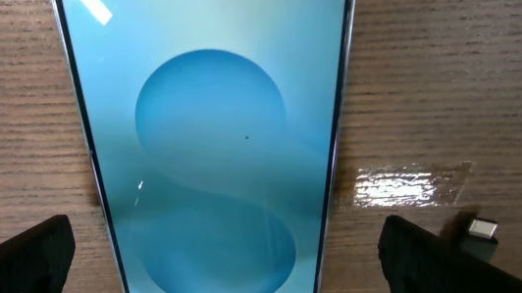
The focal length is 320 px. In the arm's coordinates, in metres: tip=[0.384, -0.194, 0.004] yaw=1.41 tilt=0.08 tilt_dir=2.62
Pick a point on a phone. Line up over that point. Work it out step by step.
Phone: at (210, 128)
Where the gripper would land: (226, 217)
Offset right in the image ≈ -0.005 m
Offset up in the image ≈ 0.031 m
Image right, in the arm's axes = (cos(yaw), sin(yaw)) = (cos(1.41), sin(1.41)) = (0.160, 0.987)
Image up, in the arm's axes = (-sin(yaw), cos(yaw)) = (-0.987, 0.160)
Move = offset right × image right + offset up × image up = -0.005 × (0.160, 0.987) + 0.031 × (-0.987, 0.160) = (-0.031, 0.000) m
Goal = tip + move = (0.384, -0.194) + (-0.031, 0.000) = (0.353, -0.194) m
Distance to move = √((-0.031)² + 0.000²) = 0.031 m
Lined up before moving (within 0.02 m)? 0.031 ≥ 0.02, so no
